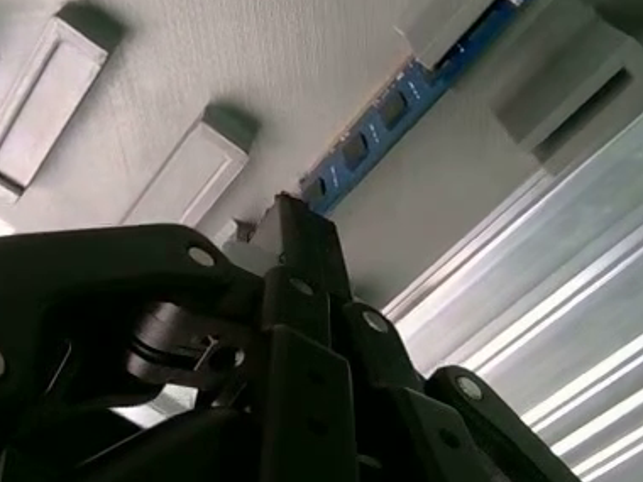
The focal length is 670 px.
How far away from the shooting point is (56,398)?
97 millimetres

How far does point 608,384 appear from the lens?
0.265 m

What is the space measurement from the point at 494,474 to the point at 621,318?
156 millimetres

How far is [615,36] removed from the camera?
0.174 metres

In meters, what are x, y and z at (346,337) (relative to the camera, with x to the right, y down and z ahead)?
(0.004, 0.018, 0.126)

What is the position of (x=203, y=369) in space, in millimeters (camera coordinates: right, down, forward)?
(-20, 22, 114)

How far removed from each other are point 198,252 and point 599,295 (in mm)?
172

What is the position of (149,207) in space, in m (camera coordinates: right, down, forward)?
(-0.053, -0.010, 0.203)

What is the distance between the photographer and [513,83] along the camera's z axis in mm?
197

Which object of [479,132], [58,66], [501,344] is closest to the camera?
[58,66]

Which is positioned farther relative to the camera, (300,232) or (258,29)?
(258,29)

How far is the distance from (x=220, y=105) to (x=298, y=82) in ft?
0.077

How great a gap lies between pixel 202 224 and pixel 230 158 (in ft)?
0.106

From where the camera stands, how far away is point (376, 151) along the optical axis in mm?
180

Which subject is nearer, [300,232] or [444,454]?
[444,454]

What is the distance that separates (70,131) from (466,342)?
0.513 ft

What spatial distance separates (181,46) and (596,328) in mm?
174

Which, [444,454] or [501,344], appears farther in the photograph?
[501,344]

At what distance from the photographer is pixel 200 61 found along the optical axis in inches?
7.46

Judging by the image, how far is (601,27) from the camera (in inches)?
7.11

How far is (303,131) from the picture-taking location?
0.202 metres

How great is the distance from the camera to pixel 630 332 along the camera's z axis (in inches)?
9.94

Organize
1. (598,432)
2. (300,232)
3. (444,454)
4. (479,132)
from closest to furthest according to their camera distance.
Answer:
(444,454) < (300,232) < (479,132) < (598,432)
